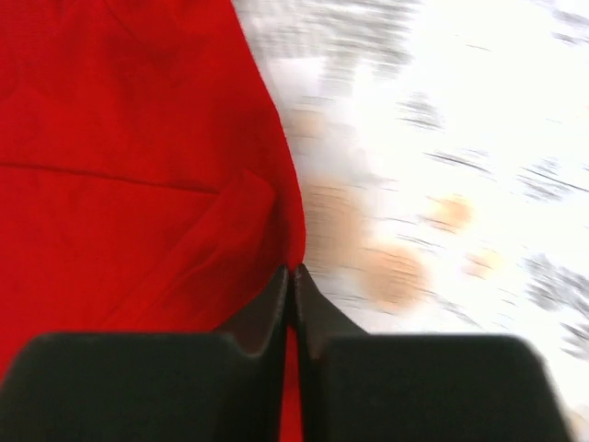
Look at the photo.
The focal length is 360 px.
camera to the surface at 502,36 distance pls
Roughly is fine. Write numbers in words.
one hundred thirty-seven millimetres
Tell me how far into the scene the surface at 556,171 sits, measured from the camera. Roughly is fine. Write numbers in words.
one hundred forty-nine millimetres
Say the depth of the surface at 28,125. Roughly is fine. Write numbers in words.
one hundred thirty-seven millimetres
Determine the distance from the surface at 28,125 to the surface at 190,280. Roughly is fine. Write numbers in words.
eighty-five millimetres
